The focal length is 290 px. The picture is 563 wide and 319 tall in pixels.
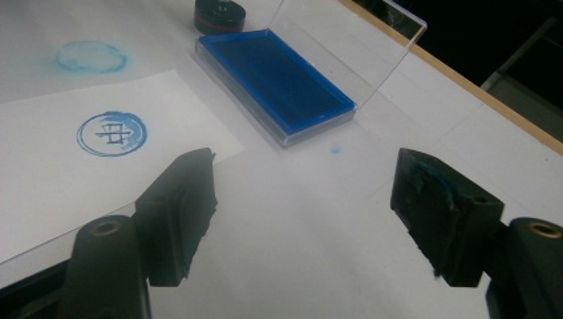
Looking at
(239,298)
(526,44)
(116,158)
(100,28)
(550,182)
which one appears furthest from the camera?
(526,44)

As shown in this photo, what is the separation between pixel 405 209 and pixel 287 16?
27.6 centimetres

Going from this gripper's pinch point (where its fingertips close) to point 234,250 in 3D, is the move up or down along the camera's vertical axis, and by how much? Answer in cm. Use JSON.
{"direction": "down", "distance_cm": 4.4}

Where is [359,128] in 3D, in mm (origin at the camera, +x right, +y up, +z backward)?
(72, 29, -267)

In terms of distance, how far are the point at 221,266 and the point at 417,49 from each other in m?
0.486

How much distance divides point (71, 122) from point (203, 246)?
120mm

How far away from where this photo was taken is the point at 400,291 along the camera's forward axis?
0.567 feet

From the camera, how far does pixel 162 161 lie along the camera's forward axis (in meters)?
0.185

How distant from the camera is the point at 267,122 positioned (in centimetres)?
22.6

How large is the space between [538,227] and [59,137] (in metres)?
0.224

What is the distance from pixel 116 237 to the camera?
0.063 m

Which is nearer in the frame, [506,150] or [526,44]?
[506,150]

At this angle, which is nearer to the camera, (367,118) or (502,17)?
(367,118)

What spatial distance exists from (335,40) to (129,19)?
7.97 inches

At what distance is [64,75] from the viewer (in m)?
0.209

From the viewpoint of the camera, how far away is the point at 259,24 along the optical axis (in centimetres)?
34.6

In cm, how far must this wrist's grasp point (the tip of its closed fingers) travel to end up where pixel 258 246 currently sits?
7.3

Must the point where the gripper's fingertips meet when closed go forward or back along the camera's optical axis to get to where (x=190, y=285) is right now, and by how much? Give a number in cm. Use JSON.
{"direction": "forward", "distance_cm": 3.1}

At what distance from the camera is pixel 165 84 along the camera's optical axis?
23.3 cm

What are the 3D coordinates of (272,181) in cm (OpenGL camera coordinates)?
(-0.6, -1.5, -20.0)

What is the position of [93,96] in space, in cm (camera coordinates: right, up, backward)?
(-13.3, 4.5, -20.4)

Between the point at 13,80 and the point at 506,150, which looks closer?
the point at 13,80

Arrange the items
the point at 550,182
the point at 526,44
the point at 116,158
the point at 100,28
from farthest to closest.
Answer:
the point at 526,44, the point at 550,182, the point at 100,28, the point at 116,158

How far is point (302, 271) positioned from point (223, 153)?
9.5 centimetres

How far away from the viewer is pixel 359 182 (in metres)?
0.222

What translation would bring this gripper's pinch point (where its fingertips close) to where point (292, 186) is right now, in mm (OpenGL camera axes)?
(-1, -13, -89)

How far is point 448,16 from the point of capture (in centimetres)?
145.2
